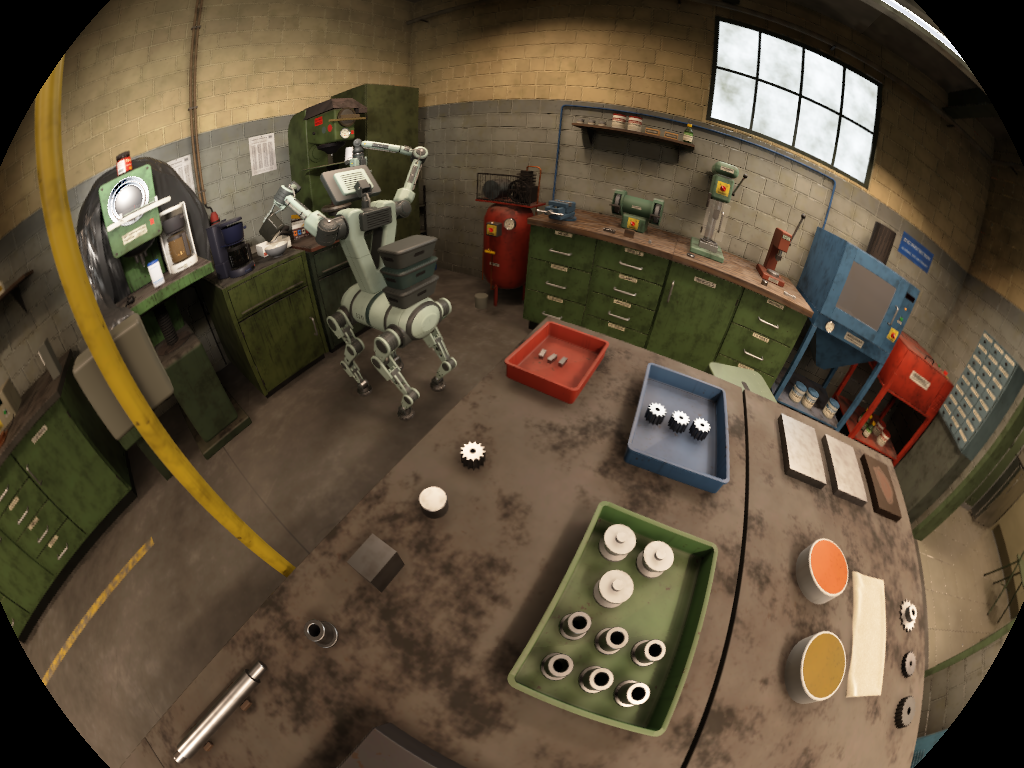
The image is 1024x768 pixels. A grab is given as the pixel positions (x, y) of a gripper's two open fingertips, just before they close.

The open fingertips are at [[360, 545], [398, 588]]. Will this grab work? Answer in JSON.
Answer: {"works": true}

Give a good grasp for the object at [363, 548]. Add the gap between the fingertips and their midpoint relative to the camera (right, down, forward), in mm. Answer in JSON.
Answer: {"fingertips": [[356, 591], [403, 543]], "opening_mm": 90, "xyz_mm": [-163, 227, 350]}

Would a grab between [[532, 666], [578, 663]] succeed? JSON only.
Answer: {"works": true}

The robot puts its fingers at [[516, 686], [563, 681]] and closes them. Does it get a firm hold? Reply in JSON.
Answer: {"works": false, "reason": "slips"}

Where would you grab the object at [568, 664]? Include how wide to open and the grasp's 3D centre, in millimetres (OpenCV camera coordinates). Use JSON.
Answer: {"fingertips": [[551, 648], [559, 685]], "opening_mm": 47, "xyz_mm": [49, 315, 278]}

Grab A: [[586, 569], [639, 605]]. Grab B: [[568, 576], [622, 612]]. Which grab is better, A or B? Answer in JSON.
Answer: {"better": "A", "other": "blocked"}

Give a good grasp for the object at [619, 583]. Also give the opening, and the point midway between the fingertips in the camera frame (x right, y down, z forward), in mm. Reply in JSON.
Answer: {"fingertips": [[594, 574], [626, 609]], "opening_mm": 63, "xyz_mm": [122, 259, 350]}

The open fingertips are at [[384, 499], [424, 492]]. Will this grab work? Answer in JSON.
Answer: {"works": false, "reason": "finger_hits_object"}

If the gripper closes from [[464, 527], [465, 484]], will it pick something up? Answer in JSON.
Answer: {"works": false, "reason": "misses"}

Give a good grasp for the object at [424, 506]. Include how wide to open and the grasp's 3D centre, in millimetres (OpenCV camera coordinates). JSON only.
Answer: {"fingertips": [[414, 510], [454, 501]], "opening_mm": 59, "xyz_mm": [-108, 171, 441]}

